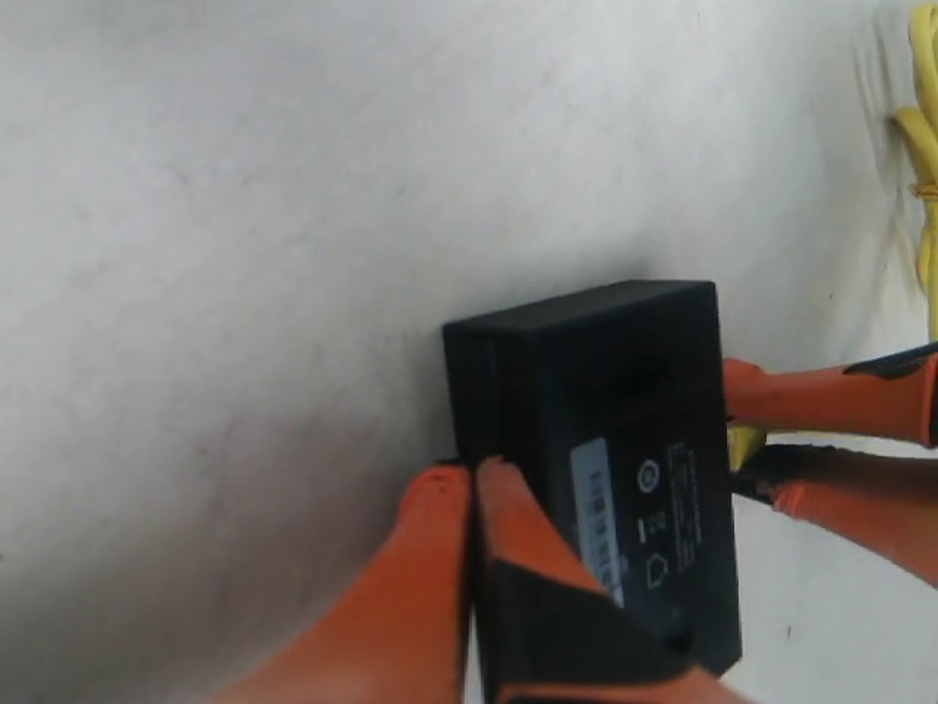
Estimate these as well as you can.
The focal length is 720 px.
What's the forward offset of the box near (603, 396) from the fingertips along the tool axis?

0.8 cm.

Would you say the box near (603, 396) is left or right of the gripper?
[1] left [2] right

[2]

Using the camera on my hand, how far up or down is the box near (603, 396) from where I point?

1.7 cm up.

